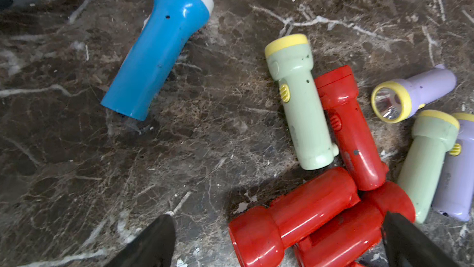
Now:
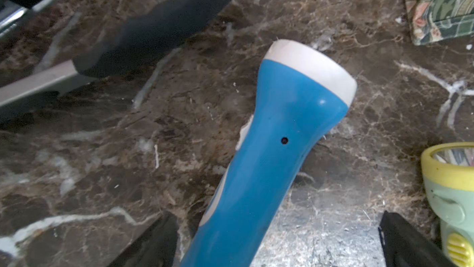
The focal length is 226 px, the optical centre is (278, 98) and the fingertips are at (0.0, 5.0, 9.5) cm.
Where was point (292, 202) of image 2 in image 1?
[187, 83]
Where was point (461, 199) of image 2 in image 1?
[275, 56]
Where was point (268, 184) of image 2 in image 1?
[160, 41]
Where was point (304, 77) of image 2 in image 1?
out of view
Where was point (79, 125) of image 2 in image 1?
[25, 30]
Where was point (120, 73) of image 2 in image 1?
out of view
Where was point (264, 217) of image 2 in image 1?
[161, 59]
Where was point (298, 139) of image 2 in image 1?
[176, 17]
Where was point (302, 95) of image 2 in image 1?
out of view
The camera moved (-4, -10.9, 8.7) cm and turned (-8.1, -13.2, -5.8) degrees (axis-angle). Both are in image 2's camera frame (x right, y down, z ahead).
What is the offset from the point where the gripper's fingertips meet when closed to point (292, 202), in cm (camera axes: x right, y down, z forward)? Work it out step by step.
Same point in image 1: (187, 83)
Lens distortion: small
Without the rotation = (187, 83) rotated by (8.1, 13.2, 5.8) degrees = (245, 46)
Disparity in y = 46 - 202 = -156 px
Pixels from centre = 46 - 98 = -52 px
Depth = (focal length * move down - pixels from centre * move ahead) / disparity = (226 * (-10.9) - (-52) * 8.7) / (-156) = (-2463.4 - (-452.4)) / (-156) = -2011 / (-156) = 12.9 cm
Right of the camera ≈ 0.8 cm
Down from the camera ≈ 5.5 cm
Offset = (right, down, depth) - fingertips = (0.8, 5.5, 12.9) - (0.0, 5.0, 9.5) = (0.8, 0.5, 3.4) cm
Between the fingers? no
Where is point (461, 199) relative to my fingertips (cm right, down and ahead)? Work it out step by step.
Same point in image 1: (275, 56)
Lens distortion: small
Without the rotation = (275, 56) rotated by (8.1, 13.2, 5.8) degrees = (335, 23)
Disparity in y = 23 - 199 = -176 px
Pixels from centre = 23 - 98 = -75 px
Depth = (focal length * move down - pixels from centre * move ahead) / disparity = (226 * (-10.9) - (-75) * 8.7) / (-176) = (-2463.4 - (-652.5)) / (-176) = -1810.9 / (-176) = 10.3 cm
Right of the camera ≈ 8.4 cm
Down from the camera ≈ 4.3 cm
Offset = (right, down, depth) - fingertips = (8.4, 4.3, 10.3) - (0.0, 5.0, 9.5) = (8.4, -0.7, 0.8) cm
Between the fingers? no
